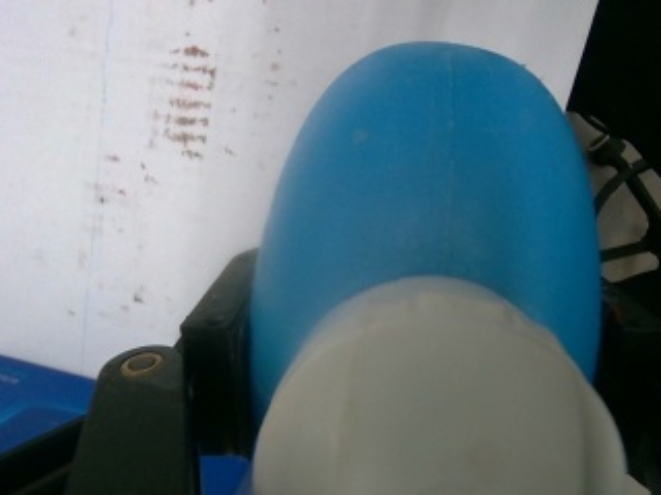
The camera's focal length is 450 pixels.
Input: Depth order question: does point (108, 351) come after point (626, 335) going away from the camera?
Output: Yes
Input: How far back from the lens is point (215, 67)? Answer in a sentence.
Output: Looking through the camera, point (215, 67) is about 30.6 cm away.
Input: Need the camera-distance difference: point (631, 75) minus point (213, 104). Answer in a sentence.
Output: Point (631, 75) sits deeper in the scene than point (213, 104), by 9.7 cm.
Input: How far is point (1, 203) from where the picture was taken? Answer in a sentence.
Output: The camera is separated from point (1, 203) by 33.8 cm.
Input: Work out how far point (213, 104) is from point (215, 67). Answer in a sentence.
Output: Measured point to point, point (213, 104) and point (215, 67) are 2.4 cm apart.
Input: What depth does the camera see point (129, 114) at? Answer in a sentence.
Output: The distance between the camera and point (129, 114) comes out to 31.7 cm.
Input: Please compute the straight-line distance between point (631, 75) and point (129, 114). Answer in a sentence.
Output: The distance separating point (631, 75) and point (129, 114) is roughly 44.0 cm.
